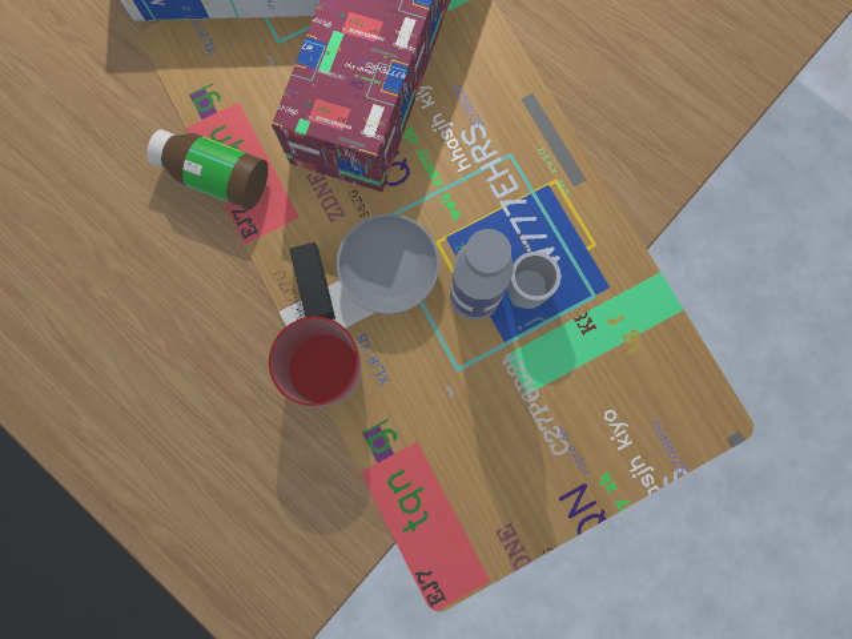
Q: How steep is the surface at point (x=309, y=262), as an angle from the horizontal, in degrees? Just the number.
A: 0
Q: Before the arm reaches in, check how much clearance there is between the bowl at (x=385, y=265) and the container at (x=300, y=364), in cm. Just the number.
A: 2.6
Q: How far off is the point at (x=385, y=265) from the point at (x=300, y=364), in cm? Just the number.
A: 10.9
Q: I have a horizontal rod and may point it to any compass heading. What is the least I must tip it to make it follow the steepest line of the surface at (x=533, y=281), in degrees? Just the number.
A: 1
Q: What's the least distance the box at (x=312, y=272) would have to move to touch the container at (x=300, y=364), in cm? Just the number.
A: 0.8
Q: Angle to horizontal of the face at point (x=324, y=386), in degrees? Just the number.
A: 0
